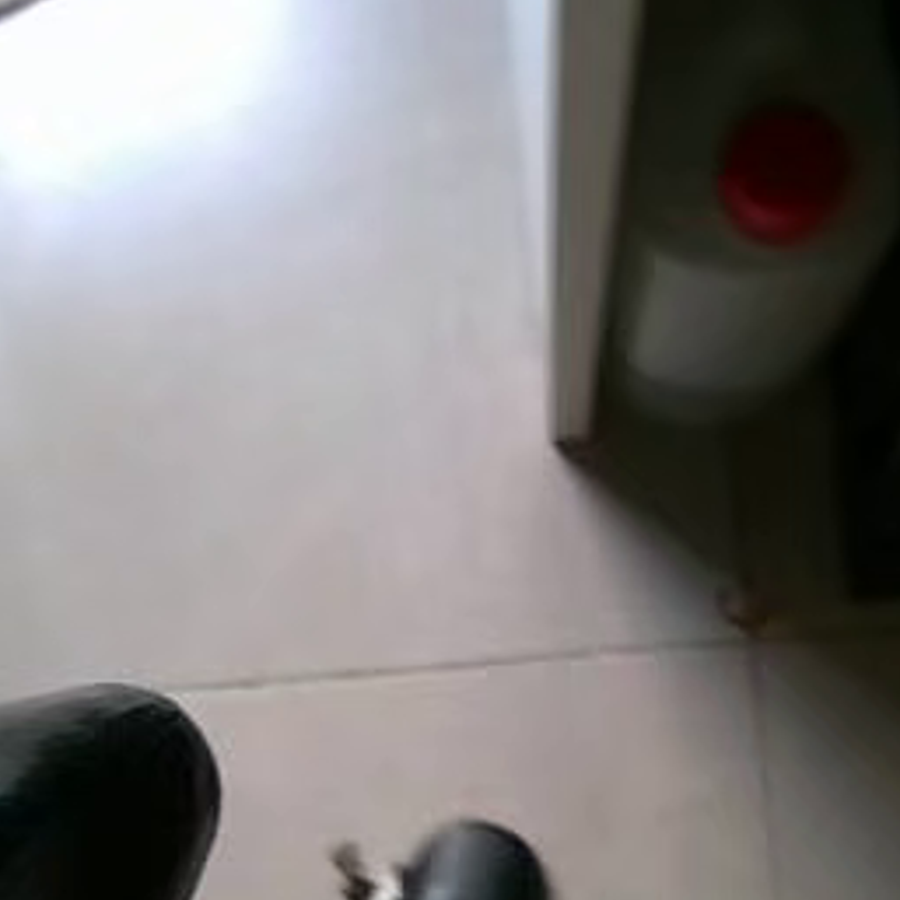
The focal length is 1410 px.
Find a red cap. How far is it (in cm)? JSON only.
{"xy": [765, 229], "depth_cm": 47.3}
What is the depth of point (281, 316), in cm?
71.3
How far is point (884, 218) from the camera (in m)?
0.490
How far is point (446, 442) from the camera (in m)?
0.701
